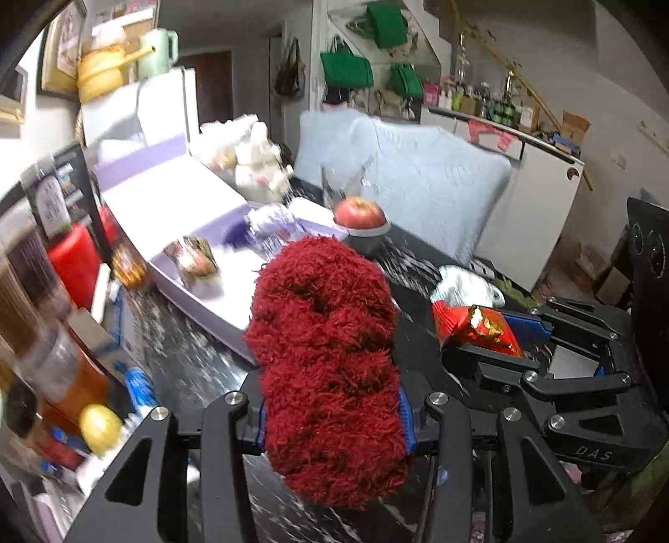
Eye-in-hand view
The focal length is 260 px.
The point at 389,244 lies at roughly 45.5 cm from the camera.
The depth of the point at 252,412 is 7.2 cm.
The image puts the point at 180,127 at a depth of 78.2 cm.
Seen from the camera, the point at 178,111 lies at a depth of 72.9 cm.
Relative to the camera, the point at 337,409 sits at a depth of 6.8 cm.
